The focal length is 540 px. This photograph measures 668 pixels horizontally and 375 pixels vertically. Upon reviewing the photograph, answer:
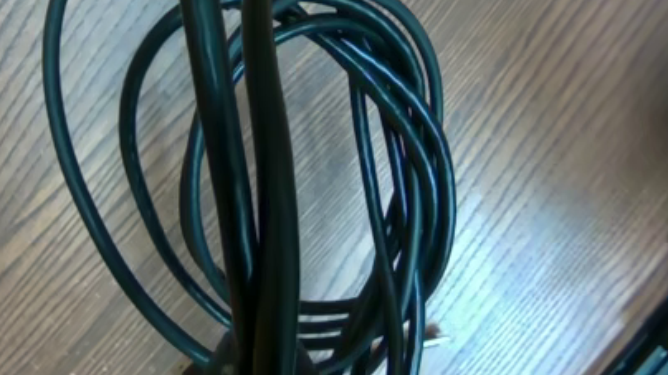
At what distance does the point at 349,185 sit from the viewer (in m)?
0.338

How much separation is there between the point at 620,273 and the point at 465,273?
0.112m

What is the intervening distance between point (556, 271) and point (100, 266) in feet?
0.973

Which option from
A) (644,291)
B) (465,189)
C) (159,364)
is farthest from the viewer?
(644,291)

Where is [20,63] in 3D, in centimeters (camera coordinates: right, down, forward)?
(-17.7, -7.0, 28.2)

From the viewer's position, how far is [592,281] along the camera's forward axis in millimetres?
388

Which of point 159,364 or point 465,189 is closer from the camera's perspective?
point 159,364

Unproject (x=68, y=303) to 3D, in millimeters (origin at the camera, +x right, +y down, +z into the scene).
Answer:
(-161, 70, 310)

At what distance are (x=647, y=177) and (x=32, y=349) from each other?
0.411 meters

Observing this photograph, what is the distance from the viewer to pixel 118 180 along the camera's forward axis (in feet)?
1.001

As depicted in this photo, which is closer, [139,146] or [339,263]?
[139,146]

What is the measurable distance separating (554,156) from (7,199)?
1.116 feet

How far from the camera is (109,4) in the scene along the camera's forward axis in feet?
0.944

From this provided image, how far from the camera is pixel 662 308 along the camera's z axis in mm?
404

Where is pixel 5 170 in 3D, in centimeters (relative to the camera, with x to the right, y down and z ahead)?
(-19.0, -0.9, 28.9)

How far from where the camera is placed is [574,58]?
357 millimetres

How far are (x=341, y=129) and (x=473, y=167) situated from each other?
0.090 metres

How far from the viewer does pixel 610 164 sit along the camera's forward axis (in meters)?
0.375

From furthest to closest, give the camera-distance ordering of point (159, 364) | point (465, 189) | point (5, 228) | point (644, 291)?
point (644, 291) → point (465, 189) → point (159, 364) → point (5, 228)

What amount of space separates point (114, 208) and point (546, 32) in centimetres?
28.7

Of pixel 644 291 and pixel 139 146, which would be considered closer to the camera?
pixel 139 146

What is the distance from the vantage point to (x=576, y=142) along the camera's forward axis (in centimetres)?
36.7

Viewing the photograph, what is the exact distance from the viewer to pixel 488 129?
352mm
